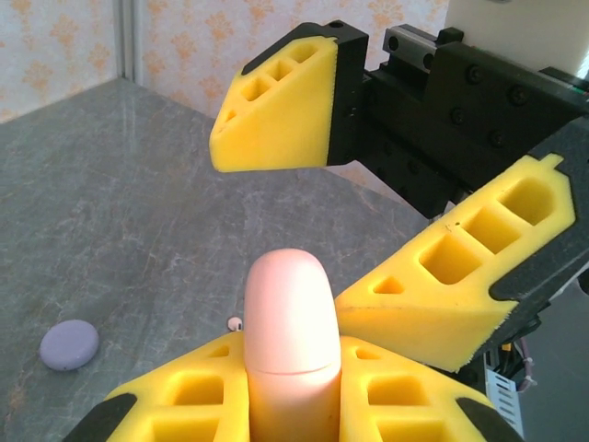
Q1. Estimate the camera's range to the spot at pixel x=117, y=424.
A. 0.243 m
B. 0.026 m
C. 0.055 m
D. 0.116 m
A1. C.

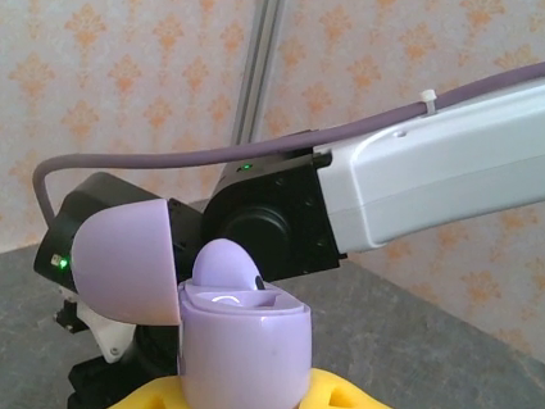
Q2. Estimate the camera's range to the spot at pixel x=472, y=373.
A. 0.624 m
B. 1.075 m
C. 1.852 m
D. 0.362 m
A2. A.

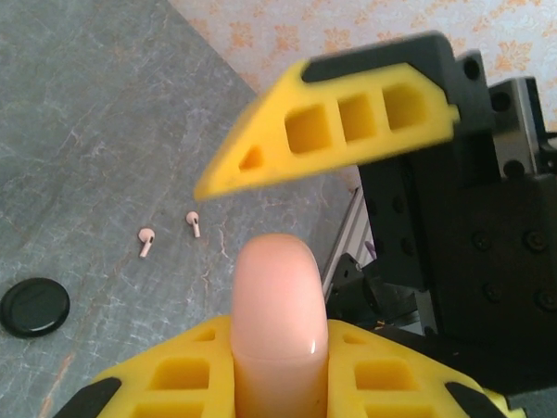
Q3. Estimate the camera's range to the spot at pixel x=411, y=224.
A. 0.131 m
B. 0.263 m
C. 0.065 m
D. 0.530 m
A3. A.

